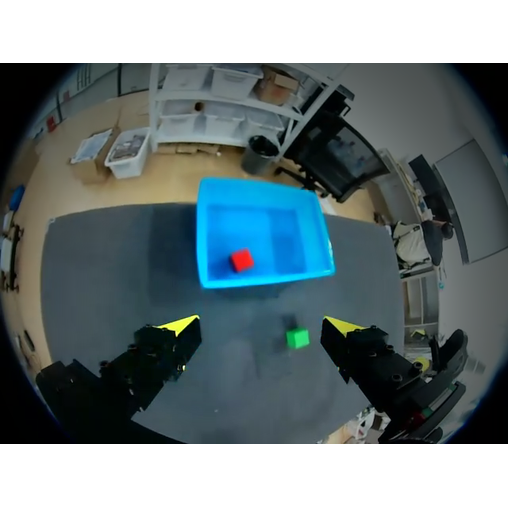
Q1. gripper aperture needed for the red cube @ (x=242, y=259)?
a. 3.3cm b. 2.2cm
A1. a

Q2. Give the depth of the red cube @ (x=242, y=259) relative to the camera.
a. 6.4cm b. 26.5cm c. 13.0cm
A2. b

